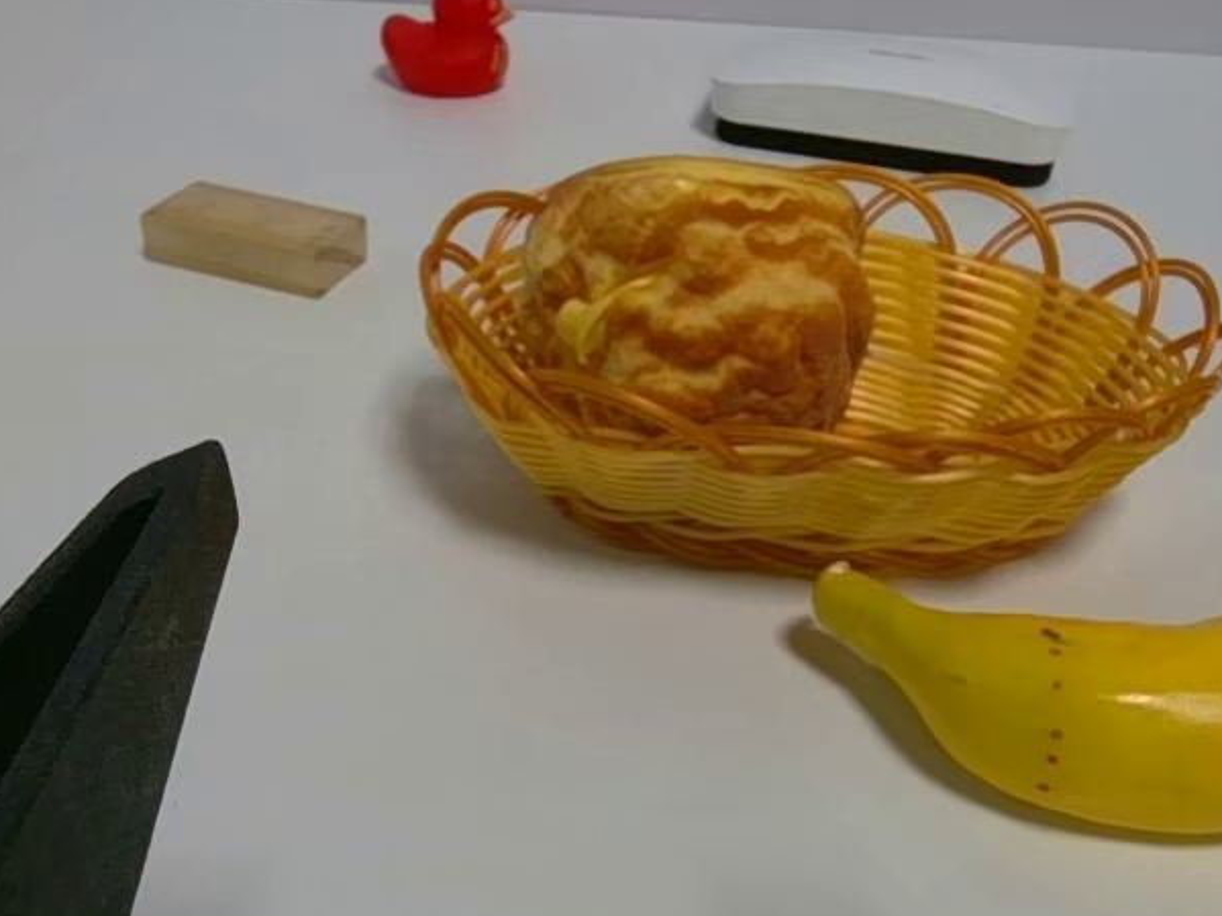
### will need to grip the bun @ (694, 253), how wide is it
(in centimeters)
6.9 centimeters.

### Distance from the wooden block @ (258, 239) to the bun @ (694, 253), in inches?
7.5 inches.

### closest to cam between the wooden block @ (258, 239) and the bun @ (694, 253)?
The bun.

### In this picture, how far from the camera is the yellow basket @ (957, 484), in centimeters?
26.6 centimeters.

